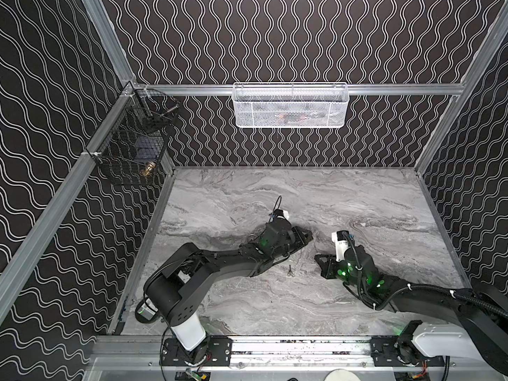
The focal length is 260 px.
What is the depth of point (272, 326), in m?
0.805
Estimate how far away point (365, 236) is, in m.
1.005
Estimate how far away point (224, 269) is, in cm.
52.9
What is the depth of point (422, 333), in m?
0.624
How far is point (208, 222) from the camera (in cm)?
104.0
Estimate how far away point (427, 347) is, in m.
0.615
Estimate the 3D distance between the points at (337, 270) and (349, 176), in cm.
55.7
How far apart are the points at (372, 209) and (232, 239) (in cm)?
58.2
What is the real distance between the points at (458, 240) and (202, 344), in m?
0.952
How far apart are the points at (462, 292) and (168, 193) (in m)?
1.083
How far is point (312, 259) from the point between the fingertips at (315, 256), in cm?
8.4
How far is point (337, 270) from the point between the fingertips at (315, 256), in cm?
11.8
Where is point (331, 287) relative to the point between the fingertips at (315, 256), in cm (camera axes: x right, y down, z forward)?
5.4, 10.8, 2.0
